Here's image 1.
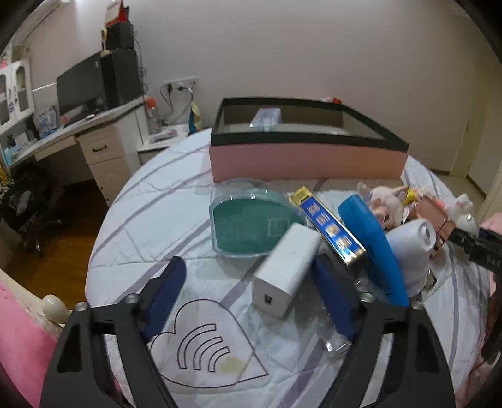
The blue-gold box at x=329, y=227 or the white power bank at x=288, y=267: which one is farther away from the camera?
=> the blue-gold box
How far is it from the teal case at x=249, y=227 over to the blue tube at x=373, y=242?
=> roughly 8.3 centimeters
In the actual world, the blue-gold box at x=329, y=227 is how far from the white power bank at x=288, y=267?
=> roughly 4.6 centimeters
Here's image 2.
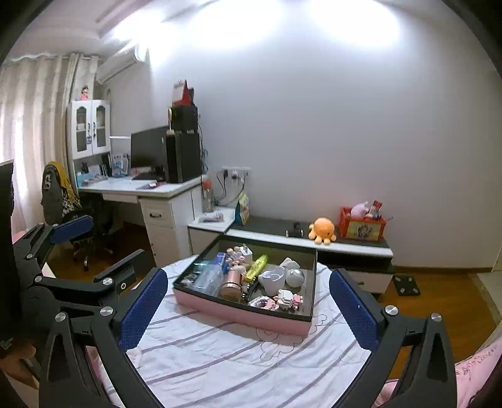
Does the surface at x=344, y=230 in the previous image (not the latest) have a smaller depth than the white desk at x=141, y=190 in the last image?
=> yes
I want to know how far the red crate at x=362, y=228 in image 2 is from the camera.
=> roughly 112.6 centimeters
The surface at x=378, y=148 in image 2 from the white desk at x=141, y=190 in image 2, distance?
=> roughly 170.2 centimeters
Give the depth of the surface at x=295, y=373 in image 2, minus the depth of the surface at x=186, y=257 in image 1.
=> 7.9 centimeters
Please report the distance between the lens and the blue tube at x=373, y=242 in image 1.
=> roughly 10.2 centimeters
